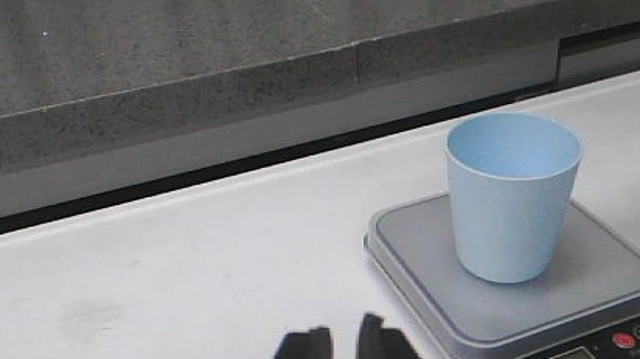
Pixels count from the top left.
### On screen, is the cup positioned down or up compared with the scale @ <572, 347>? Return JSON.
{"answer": "up"}

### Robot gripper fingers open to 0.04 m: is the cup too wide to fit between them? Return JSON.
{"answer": true}

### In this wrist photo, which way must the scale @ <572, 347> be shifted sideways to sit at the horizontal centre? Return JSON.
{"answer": "left"}

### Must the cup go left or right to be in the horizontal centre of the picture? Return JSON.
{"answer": "left"}

